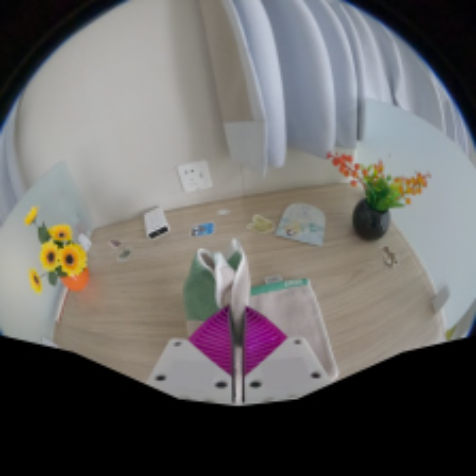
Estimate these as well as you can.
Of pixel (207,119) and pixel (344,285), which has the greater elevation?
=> pixel (207,119)
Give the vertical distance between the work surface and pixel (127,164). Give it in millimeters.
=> 190 millimetres
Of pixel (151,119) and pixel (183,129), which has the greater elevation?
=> pixel (151,119)
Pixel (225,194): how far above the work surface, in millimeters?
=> 16 millimetres
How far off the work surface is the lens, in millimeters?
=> 303 millimetres
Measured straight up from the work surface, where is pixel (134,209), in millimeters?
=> 34 millimetres
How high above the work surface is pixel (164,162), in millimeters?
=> 158 millimetres
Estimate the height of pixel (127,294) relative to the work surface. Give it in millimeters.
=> 0 millimetres
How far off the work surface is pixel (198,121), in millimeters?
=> 248 millimetres
